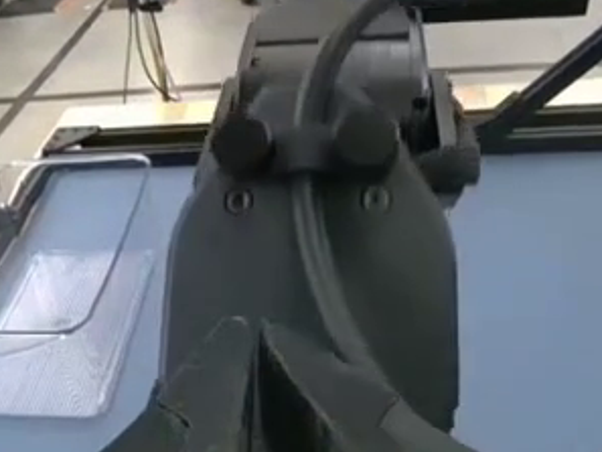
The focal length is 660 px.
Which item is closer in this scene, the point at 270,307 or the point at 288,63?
the point at 270,307

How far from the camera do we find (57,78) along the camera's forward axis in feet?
10.80

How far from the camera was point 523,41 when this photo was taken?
3.23 meters

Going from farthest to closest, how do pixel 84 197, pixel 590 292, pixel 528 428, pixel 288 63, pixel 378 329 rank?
pixel 84 197, pixel 590 292, pixel 528 428, pixel 288 63, pixel 378 329

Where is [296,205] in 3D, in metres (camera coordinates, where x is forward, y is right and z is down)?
(0.132, -0.001, -0.004)

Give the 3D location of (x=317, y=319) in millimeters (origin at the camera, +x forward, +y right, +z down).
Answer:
(125, 2, 17)

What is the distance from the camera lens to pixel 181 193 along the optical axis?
28.28 inches

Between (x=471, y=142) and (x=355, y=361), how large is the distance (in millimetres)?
99

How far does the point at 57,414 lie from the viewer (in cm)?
46.4

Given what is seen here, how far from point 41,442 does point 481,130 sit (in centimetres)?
54.7

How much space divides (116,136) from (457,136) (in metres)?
0.68

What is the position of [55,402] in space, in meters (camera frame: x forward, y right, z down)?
(0.472, -0.185, 0.134)

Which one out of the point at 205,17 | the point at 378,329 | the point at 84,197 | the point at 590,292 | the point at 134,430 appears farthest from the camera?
the point at 205,17

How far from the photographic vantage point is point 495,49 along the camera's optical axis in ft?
10.40

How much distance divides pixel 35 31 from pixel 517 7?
3.59m

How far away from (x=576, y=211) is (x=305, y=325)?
0.59 meters

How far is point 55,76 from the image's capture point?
3315 mm

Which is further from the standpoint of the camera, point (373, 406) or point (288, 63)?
point (288, 63)

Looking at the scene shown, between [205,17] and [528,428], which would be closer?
[528,428]

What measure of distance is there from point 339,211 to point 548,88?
0.65 meters

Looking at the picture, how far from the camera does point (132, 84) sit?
3155 mm

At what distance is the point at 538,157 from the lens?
74.4cm

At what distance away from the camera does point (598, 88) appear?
2.795 ft
